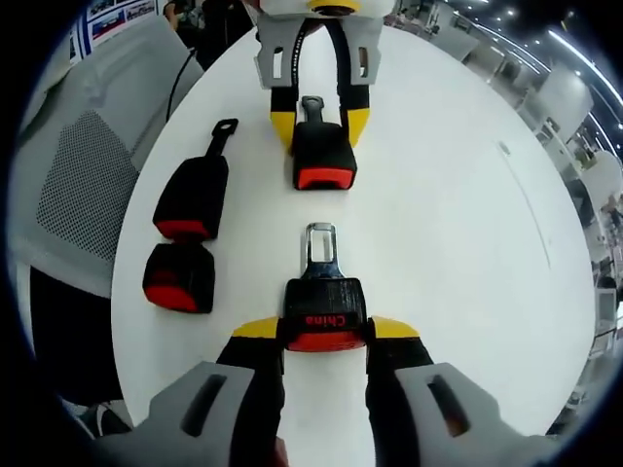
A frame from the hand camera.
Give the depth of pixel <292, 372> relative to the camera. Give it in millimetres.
The distance between the lens and pixel <292, 372> is 114mm.
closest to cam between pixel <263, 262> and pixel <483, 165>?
Out of pixel <263, 262> and pixel <483, 165>, closest to the camera is pixel <263, 262>.
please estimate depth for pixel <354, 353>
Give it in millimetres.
The depth of pixel <354, 353> is 123mm.
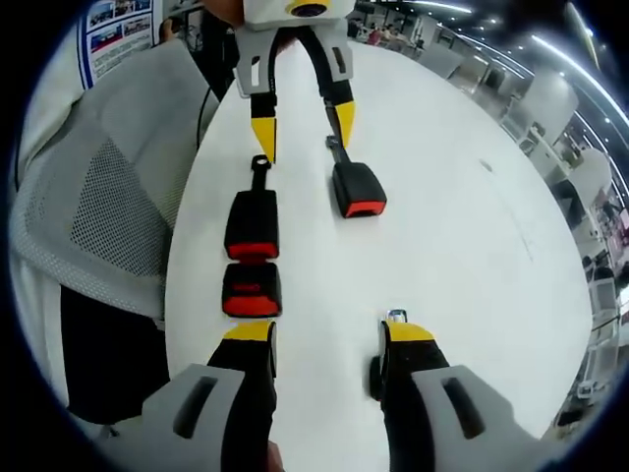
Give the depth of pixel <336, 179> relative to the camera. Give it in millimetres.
The distance between the lens and pixel <336, 179> is 249mm.
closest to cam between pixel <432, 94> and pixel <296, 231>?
Out of pixel <432, 94> and pixel <296, 231>, closest to the camera is pixel <296, 231>.
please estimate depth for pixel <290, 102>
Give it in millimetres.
The depth of pixel <290, 102> is 369mm.
